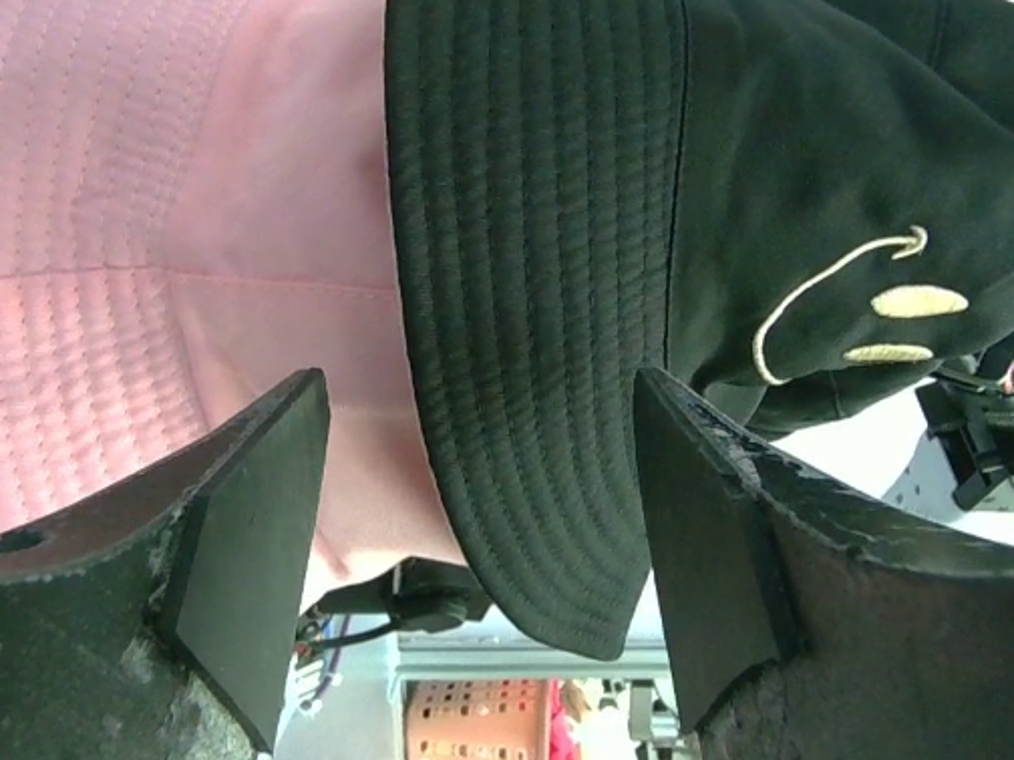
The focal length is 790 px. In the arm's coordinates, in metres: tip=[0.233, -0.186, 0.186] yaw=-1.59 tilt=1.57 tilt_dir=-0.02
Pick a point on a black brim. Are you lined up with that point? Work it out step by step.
Black brim: pixel (538, 49)
Spot straight below the gripper: (44, 411)
Gap right in the image: about -0.035 m (measured in the arm's xy plane; from this camera angle, the point appears right of the landing spot)
Gap up in the image: about 0.053 m
Image right, in the arm's axes = (cos(yaw), sin(yaw)) = (cos(-1.59), sin(-1.59)) = (-0.019, -1.000)
Image up, in the arm's axes = (-sin(yaw), cos(yaw)) = (1.000, -0.019)
Move = gap right * image right + gap up * image up = -0.035 * (-0.019, -1.000) + 0.053 * (1.000, -0.019) = (0.054, 0.034) m
Goal = tip + move = (0.233, -0.186) + (0.054, 0.034) = (0.287, -0.152) m
Distance to move = sqrt(0.054^2 + 0.034^2) = 0.064 m
Lined up (within 0.02 m)? 0.064 >= 0.02, so no
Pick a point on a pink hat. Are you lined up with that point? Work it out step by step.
Pink hat: pixel (95, 149)
Spot straight below the gripper: (44, 411)
Gap right in the image: about -0.028 m (measured in the arm's xy plane; from this camera angle, the point appears right of the landing spot)
Gap up in the image: about 0.045 m
Image right, in the arm's axes = (cos(yaw), sin(yaw)) = (cos(-1.59), sin(-1.59)) = (-0.019, -1.000)
Image up, in the arm's axes = (-sin(yaw), cos(yaw)) = (1.000, -0.019)
Move = gap right * image right + gap up * image up = -0.028 * (-0.019, -1.000) + 0.045 * (1.000, -0.019) = (0.046, 0.027) m
Goal = tip + move = (0.233, -0.186) + (0.046, 0.027) = (0.279, -0.159) m
Distance to move = sqrt(0.046^2 + 0.027^2) = 0.053 m
Lined up (within 0.02 m)? 0.053 >= 0.02, so no
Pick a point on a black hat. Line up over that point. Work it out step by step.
Black hat: pixel (795, 185)
Spot straight below the gripper: (44, 411)
Gap right in the image: about -0.002 m
Gap up in the image: about 0.042 m
Image right, in the arm's axes = (cos(yaw), sin(yaw)) = (cos(-1.59), sin(-1.59)) = (-0.019, -1.000)
Image up, in the arm's axes = (-sin(yaw), cos(yaw)) = (1.000, -0.019)
Move = gap right * image right + gap up * image up = -0.002 * (-0.019, -1.000) + 0.042 * (1.000, -0.019) = (0.042, 0.001) m
Goal = tip + move = (0.233, -0.186) + (0.042, 0.001) = (0.275, -0.185) m
Distance to move = sqrt(0.042^2 + 0.001^2) = 0.042 m
Already lined up (within 0.02 m)? 0.042 >= 0.02, so no
